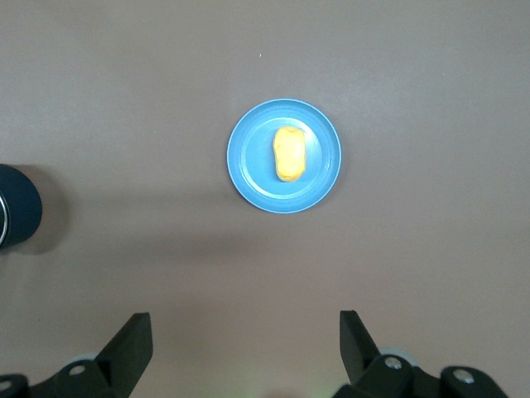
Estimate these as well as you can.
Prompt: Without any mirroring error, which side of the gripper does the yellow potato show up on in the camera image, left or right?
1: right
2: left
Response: 1

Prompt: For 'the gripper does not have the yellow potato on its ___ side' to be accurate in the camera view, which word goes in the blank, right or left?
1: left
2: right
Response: 1

